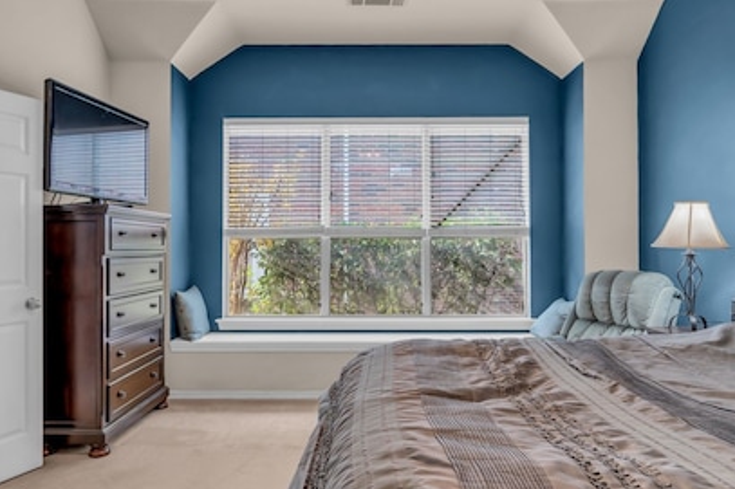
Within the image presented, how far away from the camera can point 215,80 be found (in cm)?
503

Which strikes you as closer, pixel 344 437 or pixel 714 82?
pixel 344 437

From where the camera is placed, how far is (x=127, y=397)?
146 inches

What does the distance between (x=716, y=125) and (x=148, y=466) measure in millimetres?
3589

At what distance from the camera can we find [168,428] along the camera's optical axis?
3926 mm

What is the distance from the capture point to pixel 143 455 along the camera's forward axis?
3426 mm

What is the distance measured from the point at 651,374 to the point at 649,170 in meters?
3.03

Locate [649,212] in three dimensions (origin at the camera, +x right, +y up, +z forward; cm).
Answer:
(196, 23, 442)

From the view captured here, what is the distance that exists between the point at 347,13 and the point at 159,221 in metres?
1.93

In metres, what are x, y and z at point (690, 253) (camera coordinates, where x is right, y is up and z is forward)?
(1.68, -0.05, 3.29)

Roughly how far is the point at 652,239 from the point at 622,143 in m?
0.74

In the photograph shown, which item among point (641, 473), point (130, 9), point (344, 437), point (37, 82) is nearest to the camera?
point (641, 473)

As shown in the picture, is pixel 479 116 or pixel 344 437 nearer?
pixel 344 437

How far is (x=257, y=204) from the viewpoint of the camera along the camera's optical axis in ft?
16.7

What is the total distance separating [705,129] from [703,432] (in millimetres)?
2981

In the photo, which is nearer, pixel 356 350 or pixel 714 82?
pixel 714 82

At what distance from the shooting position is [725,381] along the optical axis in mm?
1667

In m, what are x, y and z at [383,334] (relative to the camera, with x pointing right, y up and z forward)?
(0.12, -0.70, 4.90)

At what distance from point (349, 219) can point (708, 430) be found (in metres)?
4.01

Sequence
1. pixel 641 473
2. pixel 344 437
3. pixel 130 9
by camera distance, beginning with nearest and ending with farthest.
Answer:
pixel 641 473, pixel 344 437, pixel 130 9

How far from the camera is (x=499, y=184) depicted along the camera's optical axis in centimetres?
511

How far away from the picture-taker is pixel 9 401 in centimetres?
306

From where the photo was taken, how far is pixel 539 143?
5.07m
